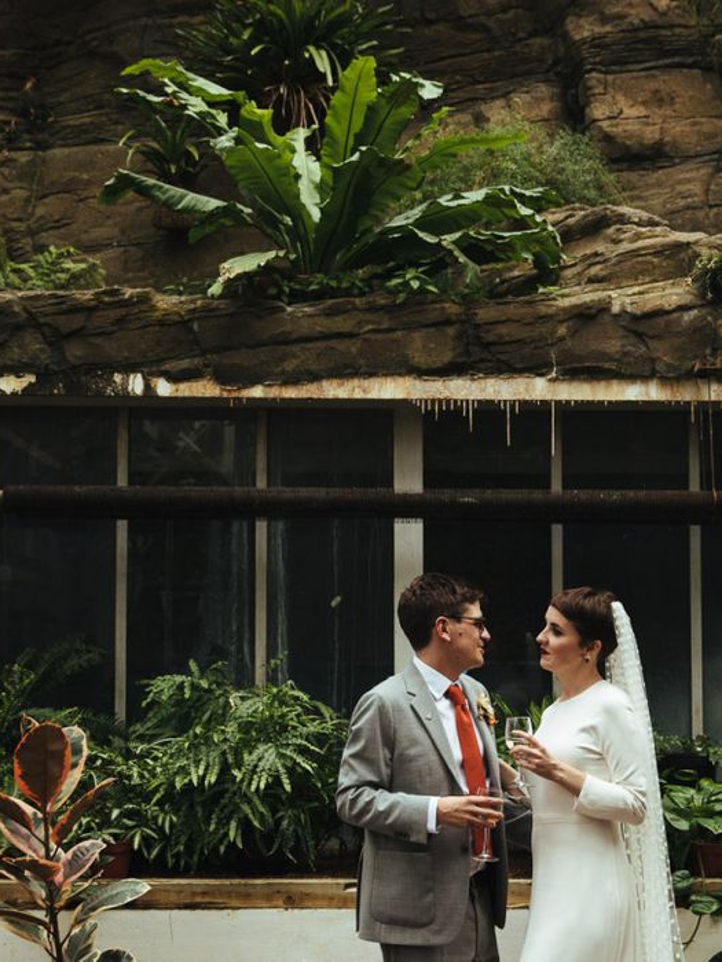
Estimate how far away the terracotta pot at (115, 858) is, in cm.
774.2
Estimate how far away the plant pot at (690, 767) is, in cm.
847.7
